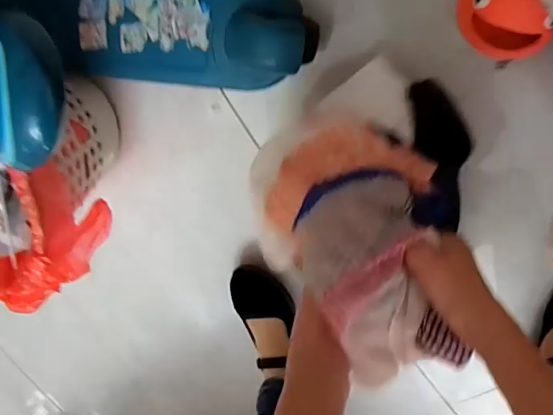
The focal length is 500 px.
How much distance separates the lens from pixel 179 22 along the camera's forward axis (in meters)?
0.49

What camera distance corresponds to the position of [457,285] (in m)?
0.33

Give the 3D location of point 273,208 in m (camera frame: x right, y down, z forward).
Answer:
(-0.002, 0.001, 0.415)

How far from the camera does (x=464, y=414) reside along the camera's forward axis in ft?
2.37

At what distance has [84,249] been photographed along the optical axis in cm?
51.3

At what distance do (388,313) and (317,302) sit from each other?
56 millimetres

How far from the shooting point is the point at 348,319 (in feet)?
1.20

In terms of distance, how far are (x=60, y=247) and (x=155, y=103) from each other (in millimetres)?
216

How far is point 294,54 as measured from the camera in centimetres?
44.3

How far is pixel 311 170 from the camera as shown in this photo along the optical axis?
385 mm

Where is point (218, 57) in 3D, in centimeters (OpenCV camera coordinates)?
(-6.5, -14.9, 48.9)

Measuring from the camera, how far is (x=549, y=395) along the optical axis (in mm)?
270

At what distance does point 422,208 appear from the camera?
0.36m

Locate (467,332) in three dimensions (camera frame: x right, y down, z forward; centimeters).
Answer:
(13.5, 9.1, 33.0)
